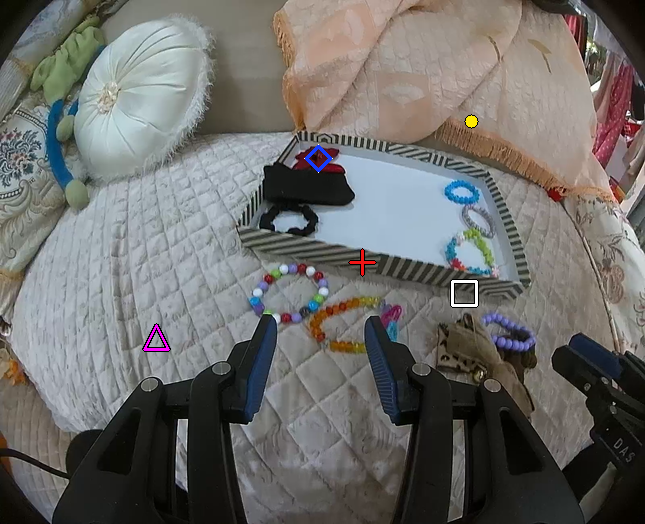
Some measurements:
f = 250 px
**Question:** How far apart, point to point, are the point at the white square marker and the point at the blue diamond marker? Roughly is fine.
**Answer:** Estimated: 26cm.

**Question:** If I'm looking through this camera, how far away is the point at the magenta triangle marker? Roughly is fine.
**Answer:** Somewhere near 20cm.

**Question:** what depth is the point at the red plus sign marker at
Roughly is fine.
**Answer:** The camera is 24cm from the point at the red plus sign marker.

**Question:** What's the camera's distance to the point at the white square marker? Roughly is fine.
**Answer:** The camera is 24cm from the point at the white square marker.

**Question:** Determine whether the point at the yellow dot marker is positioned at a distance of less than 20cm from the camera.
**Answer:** No.

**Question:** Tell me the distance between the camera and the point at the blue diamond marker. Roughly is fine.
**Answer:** Maybe 33cm.

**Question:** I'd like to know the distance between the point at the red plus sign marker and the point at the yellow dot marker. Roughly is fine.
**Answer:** It comes to 37cm.

